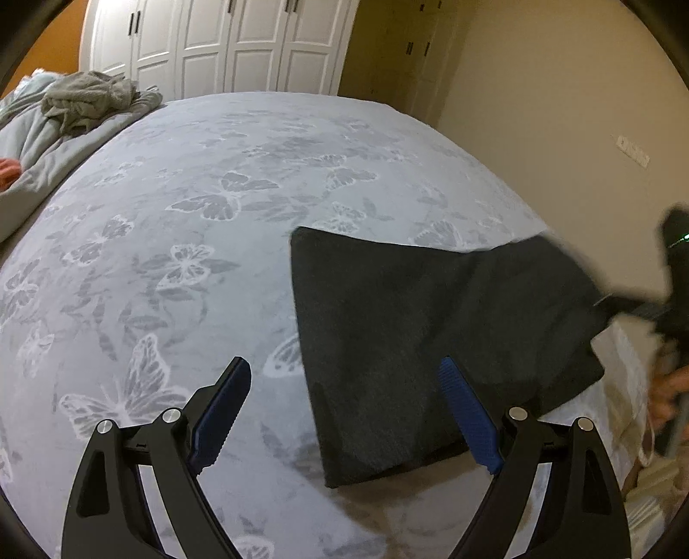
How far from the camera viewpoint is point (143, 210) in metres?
0.298

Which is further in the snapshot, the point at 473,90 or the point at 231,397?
the point at 473,90

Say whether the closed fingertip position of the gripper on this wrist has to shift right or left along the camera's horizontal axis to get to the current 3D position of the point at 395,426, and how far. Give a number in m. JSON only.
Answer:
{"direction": "right", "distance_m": 0.030}

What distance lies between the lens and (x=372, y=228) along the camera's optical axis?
342mm

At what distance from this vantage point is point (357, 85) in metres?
3.212

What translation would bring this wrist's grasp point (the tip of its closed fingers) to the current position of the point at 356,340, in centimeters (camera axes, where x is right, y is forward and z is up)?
(0.7, 5.8, -0.3)

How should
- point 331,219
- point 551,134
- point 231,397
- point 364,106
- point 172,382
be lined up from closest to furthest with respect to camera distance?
point 231,397, point 172,382, point 331,219, point 364,106, point 551,134

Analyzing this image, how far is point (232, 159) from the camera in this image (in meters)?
0.436

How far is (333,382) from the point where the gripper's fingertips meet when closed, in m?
0.048

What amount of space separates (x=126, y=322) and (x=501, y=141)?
2.445 m

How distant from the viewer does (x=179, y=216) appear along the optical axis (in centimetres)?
29.8

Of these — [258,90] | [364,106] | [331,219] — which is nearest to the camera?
[331,219]

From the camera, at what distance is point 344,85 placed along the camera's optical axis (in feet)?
10.387

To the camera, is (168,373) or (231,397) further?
(168,373)

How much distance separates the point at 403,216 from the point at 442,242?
71 mm

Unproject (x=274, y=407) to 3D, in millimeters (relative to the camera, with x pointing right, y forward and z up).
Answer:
(-53, 172, -85)

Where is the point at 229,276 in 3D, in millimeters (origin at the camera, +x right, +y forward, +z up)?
(-117, 245, 12)

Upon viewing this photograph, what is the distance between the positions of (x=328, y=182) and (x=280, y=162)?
4.47 inches

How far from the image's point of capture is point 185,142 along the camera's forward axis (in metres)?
0.495

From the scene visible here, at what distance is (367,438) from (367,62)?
4.470 metres

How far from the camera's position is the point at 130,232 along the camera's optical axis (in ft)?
0.861

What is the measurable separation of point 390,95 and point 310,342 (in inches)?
170.96

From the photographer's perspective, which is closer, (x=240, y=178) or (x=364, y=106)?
(x=240, y=178)

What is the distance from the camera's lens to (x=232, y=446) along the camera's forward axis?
0.146 meters

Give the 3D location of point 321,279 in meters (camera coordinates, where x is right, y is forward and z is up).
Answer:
(-0.023, 0.232, 0.008)

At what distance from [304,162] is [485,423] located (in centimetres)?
49.7

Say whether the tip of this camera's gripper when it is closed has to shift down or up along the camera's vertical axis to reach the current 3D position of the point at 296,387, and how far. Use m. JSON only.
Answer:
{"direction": "down", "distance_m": 0.039}
